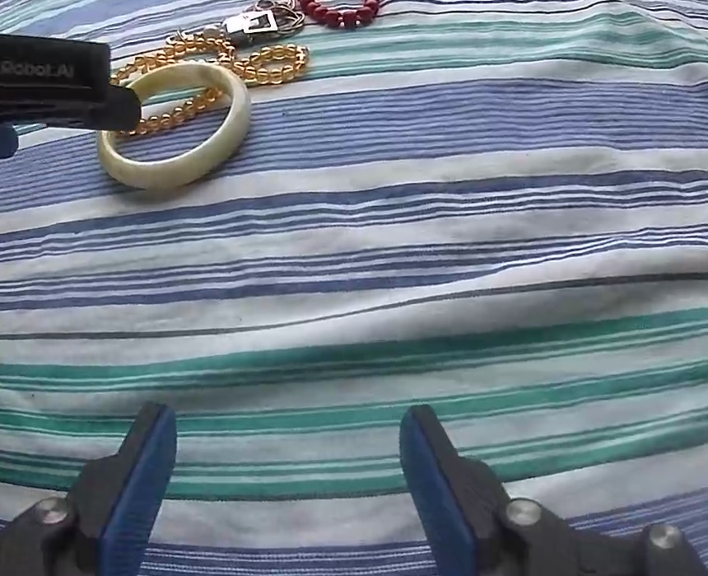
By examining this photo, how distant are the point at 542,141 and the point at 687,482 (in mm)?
167

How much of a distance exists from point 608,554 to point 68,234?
0.252 meters

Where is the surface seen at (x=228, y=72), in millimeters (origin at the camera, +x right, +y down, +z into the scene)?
(-66, -118, 255)

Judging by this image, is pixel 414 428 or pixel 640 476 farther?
pixel 640 476

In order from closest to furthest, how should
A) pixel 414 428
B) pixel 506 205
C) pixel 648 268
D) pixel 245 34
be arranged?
pixel 414 428 → pixel 648 268 → pixel 506 205 → pixel 245 34

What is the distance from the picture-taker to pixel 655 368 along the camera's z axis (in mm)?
168

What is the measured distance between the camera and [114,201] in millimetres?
233

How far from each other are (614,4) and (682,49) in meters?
0.061

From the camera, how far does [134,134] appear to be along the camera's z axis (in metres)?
0.260

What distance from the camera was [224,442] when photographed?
167mm

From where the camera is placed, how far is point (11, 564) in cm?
5.8

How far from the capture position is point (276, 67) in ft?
0.926

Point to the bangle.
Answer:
[162, 175]

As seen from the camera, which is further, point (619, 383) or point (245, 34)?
point (245, 34)

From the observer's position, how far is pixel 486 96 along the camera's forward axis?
0.251 metres

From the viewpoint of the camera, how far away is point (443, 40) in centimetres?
28.6

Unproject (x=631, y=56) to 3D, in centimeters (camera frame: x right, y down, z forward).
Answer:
(18.7, -14.7, 27.2)

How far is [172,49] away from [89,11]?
6.70 inches
